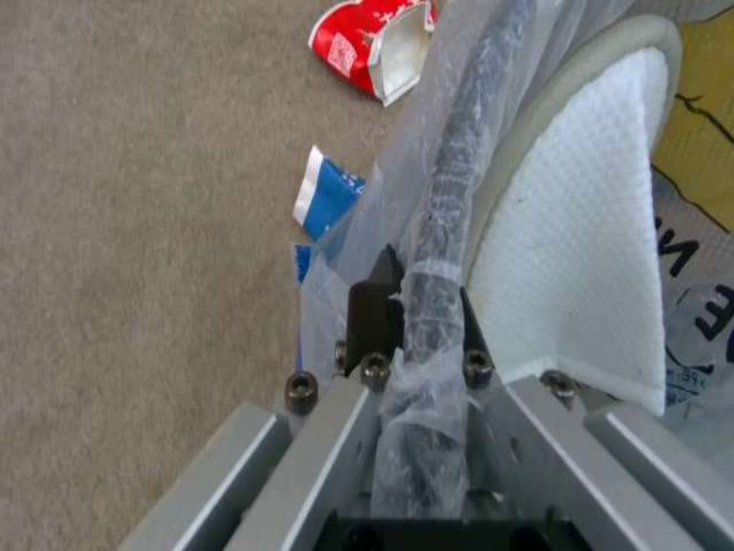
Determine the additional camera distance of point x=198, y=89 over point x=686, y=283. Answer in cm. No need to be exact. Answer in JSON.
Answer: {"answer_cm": 23}
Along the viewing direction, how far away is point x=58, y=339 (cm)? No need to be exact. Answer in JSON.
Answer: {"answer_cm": 31}
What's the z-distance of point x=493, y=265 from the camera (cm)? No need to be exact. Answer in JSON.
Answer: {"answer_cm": 16}
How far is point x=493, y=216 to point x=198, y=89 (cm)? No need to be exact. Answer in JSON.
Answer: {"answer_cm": 39}
